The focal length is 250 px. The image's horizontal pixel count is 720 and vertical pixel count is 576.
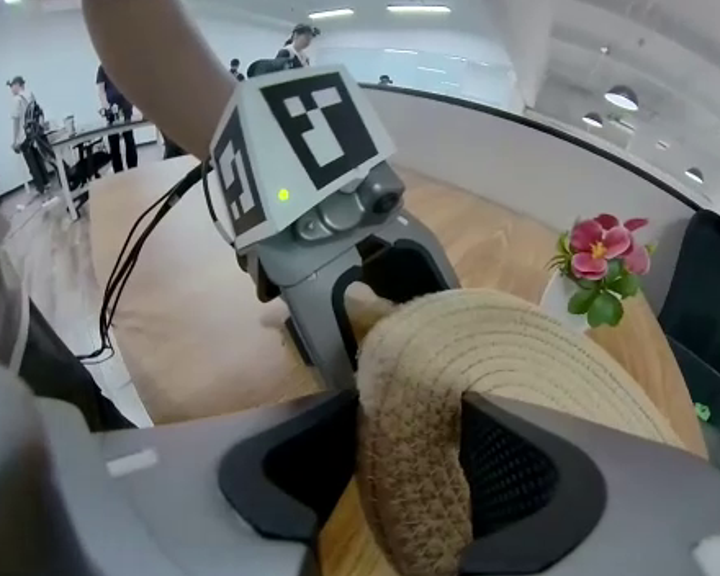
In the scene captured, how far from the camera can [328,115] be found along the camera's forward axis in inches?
4.48

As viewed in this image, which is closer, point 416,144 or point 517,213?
point 517,213

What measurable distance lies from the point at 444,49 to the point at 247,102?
616.8 centimetres

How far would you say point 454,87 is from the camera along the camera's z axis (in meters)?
3.929

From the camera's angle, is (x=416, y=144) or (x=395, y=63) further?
(x=395, y=63)

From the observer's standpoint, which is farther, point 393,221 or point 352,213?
point 393,221

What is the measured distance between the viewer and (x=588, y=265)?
6.12 inches

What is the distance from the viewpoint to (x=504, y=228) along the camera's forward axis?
0.486 metres

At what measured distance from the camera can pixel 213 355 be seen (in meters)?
0.237

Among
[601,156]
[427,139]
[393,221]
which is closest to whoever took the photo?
[393,221]

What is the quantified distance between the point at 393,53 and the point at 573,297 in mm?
6681

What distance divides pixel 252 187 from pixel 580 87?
653.0 centimetres

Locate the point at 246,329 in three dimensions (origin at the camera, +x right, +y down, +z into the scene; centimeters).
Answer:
(-12.2, 4.4, 26.3)

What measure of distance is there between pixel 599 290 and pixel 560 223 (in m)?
0.550

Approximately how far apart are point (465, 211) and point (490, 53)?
18.018 ft

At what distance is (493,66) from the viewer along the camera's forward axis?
3283 mm

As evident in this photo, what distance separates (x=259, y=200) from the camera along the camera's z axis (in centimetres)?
10.5

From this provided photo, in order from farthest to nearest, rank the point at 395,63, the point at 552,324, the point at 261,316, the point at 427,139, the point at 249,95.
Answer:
the point at 395,63, the point at 427,139, the point at 261,316, the point at 552,324, the point at 249,95

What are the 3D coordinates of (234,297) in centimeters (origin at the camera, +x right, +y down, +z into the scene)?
(-15.0, 1.1, 29.3)

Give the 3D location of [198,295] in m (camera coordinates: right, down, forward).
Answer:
(-0.196, 0.010, 0.287)

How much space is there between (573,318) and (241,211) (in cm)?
29.9

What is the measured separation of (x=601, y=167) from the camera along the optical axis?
1.336ft

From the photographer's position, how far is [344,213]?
0.444ft
